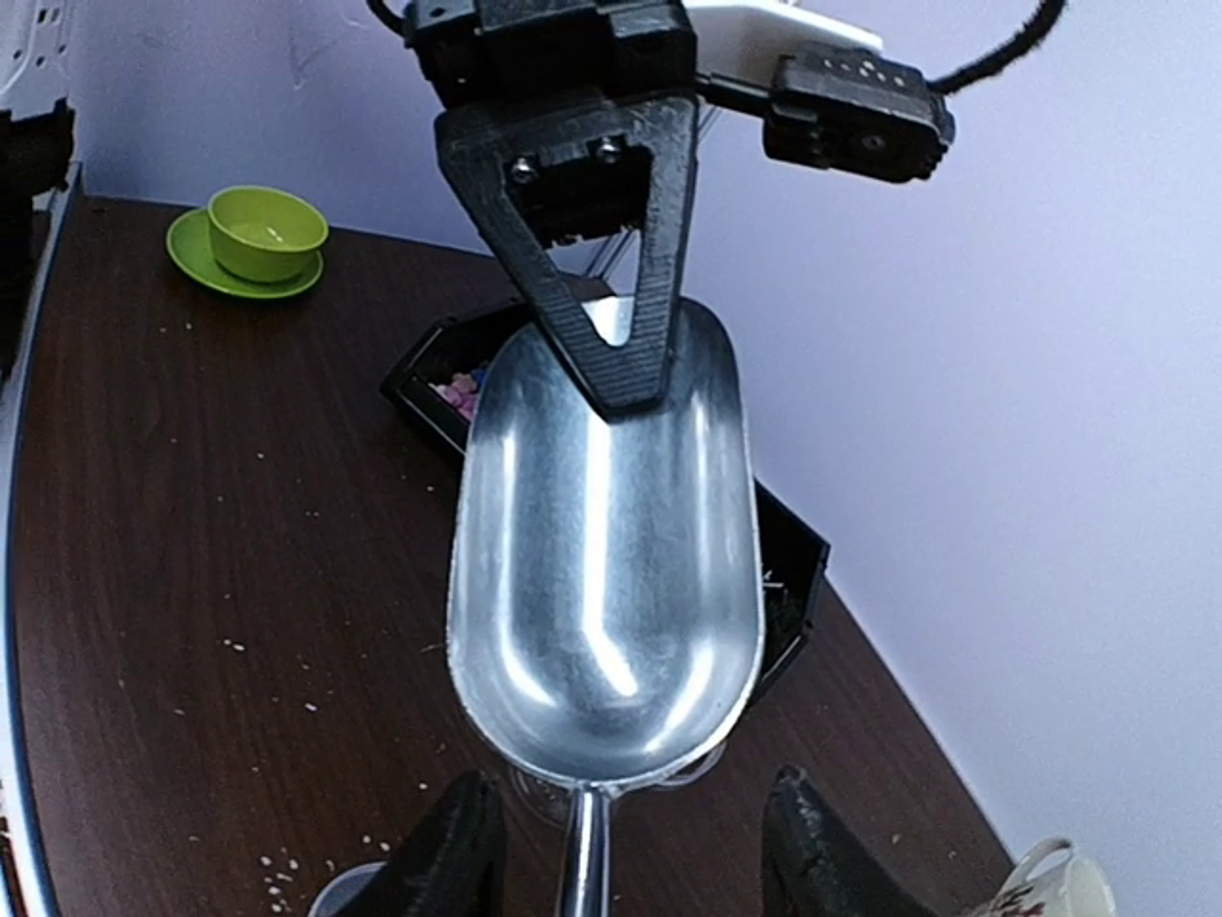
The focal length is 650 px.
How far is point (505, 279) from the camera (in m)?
0.758
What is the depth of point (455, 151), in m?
0.145
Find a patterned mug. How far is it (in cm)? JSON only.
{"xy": [1072, 889], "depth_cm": 29.9}
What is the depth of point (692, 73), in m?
0.143
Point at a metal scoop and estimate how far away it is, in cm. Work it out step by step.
Location: (608, 606)
Edges: (450, 622), (760, 599)
Apparent size = √((760 − 450)² + (622 − 599)²) = 311 px
Real size ≈ 6.3 cm
Depth = focal length × real size ÷ apparent size = 650 × 6.3 ÷ 311 = 13.2 cm
